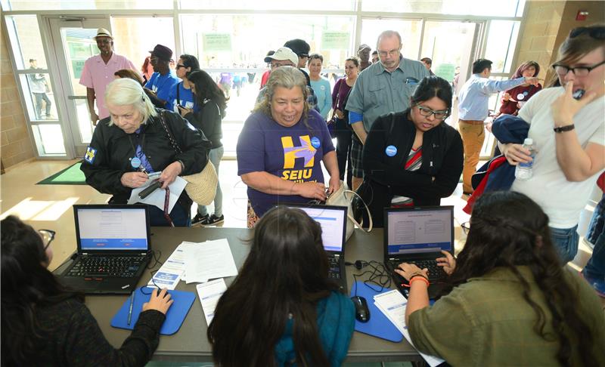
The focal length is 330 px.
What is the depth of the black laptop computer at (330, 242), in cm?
146.3
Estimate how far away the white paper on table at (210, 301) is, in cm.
128.7
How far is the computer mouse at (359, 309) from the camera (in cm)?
119.4
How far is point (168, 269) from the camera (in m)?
1.406
